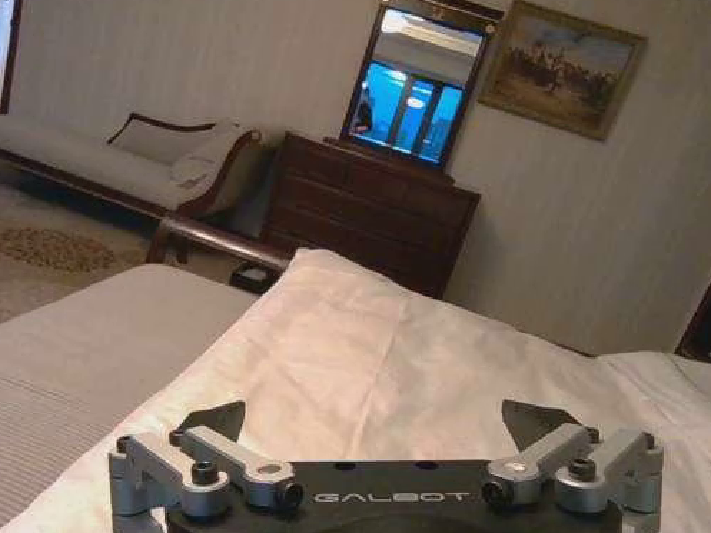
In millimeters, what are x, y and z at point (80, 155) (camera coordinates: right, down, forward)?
(-1570, -637, 3198)

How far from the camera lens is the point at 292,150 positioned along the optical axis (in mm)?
3222

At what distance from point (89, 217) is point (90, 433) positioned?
9.139 ft

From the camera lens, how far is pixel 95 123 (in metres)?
3.852

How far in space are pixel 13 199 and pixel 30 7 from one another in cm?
143.5

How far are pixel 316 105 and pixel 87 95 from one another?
158.7cm

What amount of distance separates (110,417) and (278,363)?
1.028ft

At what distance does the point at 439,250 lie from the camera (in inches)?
126.74

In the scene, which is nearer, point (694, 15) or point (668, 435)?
point (668, 435)

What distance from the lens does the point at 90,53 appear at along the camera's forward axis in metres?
3.763

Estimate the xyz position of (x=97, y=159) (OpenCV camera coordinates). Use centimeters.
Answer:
(-147.0, -61.1, 319.7)

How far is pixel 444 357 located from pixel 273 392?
1.666 ft

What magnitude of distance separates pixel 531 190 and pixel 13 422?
10.643ft

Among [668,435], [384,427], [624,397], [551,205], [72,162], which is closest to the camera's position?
[384,427]

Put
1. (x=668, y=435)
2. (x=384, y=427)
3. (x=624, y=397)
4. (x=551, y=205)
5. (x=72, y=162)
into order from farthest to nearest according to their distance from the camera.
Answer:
(x=551, y=205) → (x=72, y=162) → (x=624, y=397) → (x=668, y=435) → (x=384, y=427)

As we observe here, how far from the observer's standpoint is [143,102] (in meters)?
3.783

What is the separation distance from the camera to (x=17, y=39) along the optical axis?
12.462ft

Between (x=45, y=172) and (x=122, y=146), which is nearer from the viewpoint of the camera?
(x=45, y=172)

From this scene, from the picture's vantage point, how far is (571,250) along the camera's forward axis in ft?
11.881

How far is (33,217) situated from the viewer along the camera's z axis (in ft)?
10.171

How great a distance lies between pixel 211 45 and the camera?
11.988 feet

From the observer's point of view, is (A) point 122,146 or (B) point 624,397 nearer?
(B) point 624,397

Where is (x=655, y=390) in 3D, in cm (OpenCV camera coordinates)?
(81.4, 33.8, 152.5)
